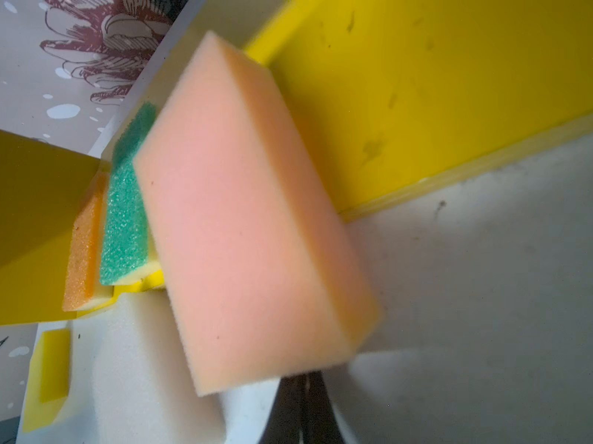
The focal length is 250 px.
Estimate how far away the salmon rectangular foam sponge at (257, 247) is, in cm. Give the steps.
Physical span ≈ 10.6 cm
Endpoints: (198, 48), (295, 373)
Span in pixels = sqrt((295 - 198)^2 + (373 - 48)^2) = 339 px
Depth = focal length * physical span / span in pixels = 250 * 10.6 / 339 = 7.8 cm
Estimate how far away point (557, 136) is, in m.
0.061
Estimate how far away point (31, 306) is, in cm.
26.4
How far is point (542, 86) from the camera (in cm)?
6.0
